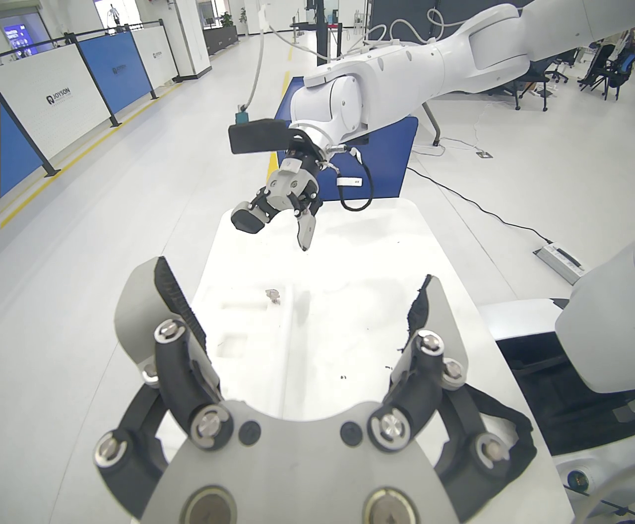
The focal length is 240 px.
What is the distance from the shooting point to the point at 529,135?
2.486 metres

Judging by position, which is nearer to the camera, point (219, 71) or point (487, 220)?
point (487, 220)

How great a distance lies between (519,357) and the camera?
0.705 metres

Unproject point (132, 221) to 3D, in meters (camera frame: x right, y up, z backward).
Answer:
(-1.307, 0.349, -1.764)

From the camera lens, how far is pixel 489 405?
0.342 meters

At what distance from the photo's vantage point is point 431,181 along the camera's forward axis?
77.04 inches

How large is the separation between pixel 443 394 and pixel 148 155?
3.274 meters

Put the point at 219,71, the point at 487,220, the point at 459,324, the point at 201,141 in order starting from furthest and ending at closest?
the point at 219,71
the point at 201,141
the point at 487,220
the point at 459,324

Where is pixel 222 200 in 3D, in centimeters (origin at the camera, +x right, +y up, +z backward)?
(-64.8, 52.9, -187.6)

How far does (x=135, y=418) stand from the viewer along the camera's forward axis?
0.071 metres

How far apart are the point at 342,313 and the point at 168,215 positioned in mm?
1767

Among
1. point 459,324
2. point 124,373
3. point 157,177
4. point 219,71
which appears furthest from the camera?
point 219,71

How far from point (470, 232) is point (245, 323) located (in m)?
1.663

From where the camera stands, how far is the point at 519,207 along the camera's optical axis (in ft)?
5.528

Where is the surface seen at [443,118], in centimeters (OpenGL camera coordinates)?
(174.4, 185.3, -285.2)

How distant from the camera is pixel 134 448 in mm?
61

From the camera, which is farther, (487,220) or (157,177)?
(157,177)

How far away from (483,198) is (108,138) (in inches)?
170.43

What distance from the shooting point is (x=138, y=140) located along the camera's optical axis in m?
2.847

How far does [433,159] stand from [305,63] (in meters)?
4.105

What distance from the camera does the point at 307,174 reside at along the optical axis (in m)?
0.330

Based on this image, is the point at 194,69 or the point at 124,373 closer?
the point at 124,373

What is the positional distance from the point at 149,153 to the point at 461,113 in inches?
152.50
